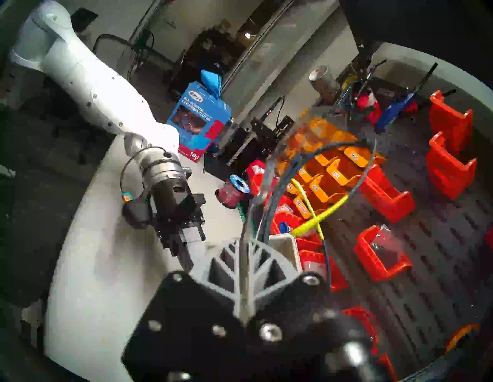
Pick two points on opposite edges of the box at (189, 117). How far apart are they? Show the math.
True size ≈ 17.5 cm
Edges: (175, 106), (215, 137)
Size in the image = √((215 - 175)² + (137 - 106)²) = 51 px
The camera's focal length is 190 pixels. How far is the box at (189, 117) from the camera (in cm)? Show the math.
Depth = focal length · true size / size in the image = 190 · 17.5 / 51 = 65.2 cm
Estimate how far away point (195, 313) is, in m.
0.057
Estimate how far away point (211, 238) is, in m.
0.502
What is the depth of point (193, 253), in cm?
26.6
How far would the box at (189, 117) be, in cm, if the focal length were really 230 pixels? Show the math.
Depth = focal length · true size / size in the image = 230 · 17.5 / 51 = 78.9 cm
